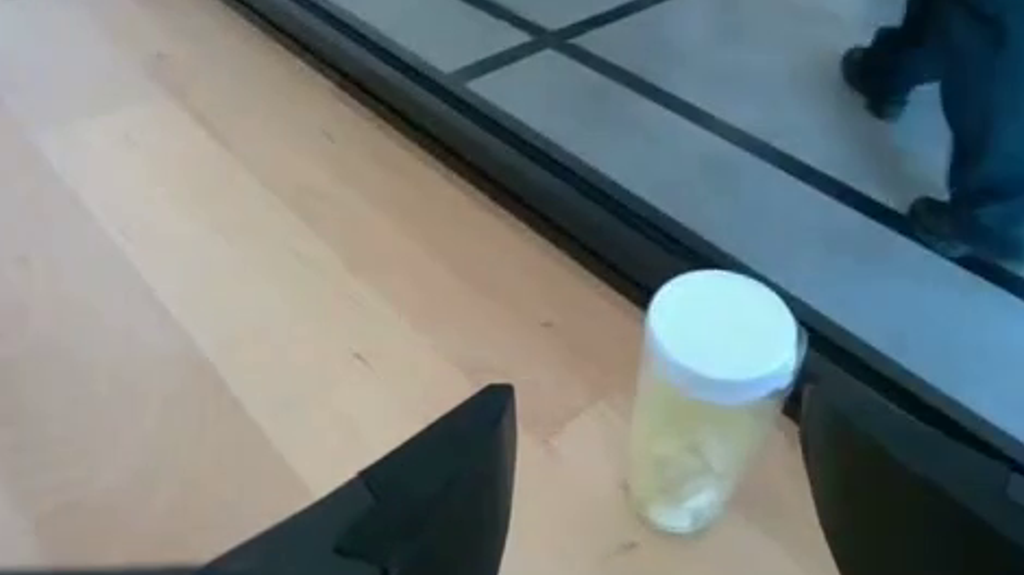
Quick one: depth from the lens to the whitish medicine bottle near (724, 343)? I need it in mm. ~124 millimetres
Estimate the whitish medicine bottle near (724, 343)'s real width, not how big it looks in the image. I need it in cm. ~2.6 centimetres
